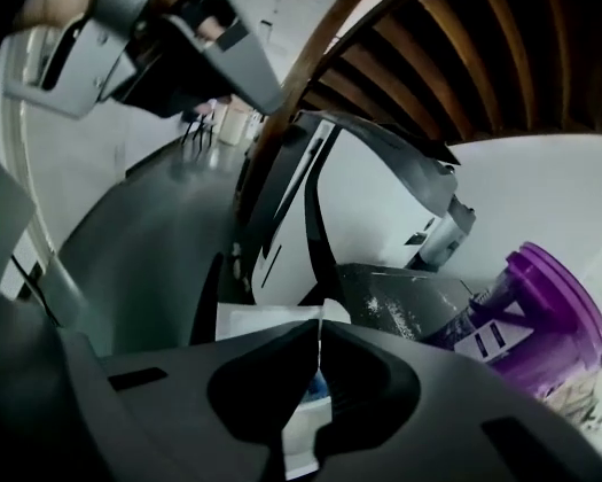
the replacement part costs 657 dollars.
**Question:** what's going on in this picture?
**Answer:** a wide-angle view past dark gripper jaws shows a purple tub lying tilted on the right, a white and grey machine-like object behind, and curved-looking brown slats above.

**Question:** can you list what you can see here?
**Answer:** gripper jaws, purple tub, white and grey machine-like object, brown slats, grey surface

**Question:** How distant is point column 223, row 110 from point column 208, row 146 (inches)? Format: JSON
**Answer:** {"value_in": 38.2}

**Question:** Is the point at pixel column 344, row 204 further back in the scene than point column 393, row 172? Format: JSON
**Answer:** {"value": true}

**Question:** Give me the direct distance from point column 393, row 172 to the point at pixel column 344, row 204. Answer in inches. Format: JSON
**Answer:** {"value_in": 5.7}

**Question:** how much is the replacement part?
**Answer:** it costs 657 dollars.

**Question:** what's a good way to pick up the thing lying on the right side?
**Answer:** grip it gently around its sides so it doesn't get squashed or slip.

